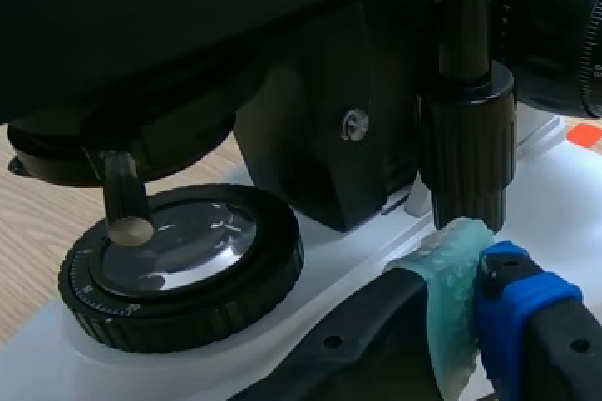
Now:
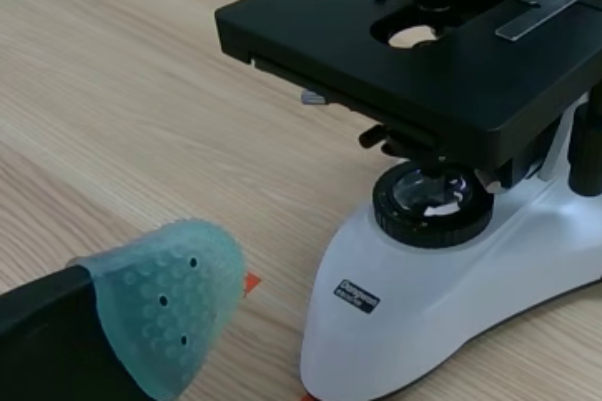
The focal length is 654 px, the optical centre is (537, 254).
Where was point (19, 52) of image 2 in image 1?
out of view
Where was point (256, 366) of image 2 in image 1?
out of view
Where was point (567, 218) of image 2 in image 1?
hidden
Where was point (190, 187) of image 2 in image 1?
out of view
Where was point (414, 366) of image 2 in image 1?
out of view
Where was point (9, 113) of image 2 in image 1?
out of view
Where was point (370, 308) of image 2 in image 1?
out of view
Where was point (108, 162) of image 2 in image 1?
out of view
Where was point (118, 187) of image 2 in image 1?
out of view
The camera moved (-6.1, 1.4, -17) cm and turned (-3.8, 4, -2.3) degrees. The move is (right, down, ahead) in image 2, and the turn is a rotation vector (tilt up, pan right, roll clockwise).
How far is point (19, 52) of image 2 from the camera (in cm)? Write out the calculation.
In image 1: out of view, so can't triangulate
Depth by eye ≈ 56.5 cm
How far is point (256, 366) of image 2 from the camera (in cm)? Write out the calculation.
In image 1: out of view, so can't triangulate
Depth by eye ≈ 36.2 cm
